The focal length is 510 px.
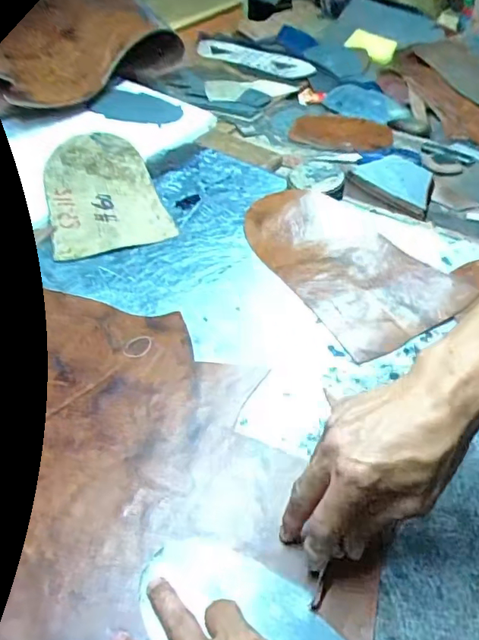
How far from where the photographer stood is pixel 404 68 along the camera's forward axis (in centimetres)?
104.5

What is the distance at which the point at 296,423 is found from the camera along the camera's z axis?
0.449 metres

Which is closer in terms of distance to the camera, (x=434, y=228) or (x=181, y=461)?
(x=181, y=461)

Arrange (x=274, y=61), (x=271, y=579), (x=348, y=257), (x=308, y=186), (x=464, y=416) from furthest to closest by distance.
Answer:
(x=274, y=61) > (x=308, y=186) > (x=348, y=257) > (x=271, y=579) > (x=464, y=416)

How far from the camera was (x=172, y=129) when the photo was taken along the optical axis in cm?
81.9

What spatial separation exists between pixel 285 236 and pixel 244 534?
0.371m

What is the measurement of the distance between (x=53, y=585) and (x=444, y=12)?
4.407ft

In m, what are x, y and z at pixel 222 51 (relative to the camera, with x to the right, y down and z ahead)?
(-0.037, -0.574, 1.095)

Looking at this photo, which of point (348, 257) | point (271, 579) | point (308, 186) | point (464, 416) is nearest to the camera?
point (464, 416)

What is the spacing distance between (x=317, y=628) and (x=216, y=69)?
1.020 m

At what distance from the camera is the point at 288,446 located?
43.5cm

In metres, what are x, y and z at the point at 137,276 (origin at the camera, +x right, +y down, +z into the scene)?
(-0.118, -0.050, 0.595)

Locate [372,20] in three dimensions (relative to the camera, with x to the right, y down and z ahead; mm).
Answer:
(297, -670, 1152)

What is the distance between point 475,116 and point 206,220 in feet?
1.896

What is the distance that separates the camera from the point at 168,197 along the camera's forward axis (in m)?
0.707

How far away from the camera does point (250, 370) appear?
48.7cm

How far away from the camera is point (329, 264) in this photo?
60.2 centimetres

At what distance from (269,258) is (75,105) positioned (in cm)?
42.8

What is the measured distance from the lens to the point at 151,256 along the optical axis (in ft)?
2.031

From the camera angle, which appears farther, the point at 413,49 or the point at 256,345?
the point at 413,49

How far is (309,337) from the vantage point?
1.730 feet

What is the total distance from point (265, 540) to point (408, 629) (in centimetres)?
10.9

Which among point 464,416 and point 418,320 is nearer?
point 464,416
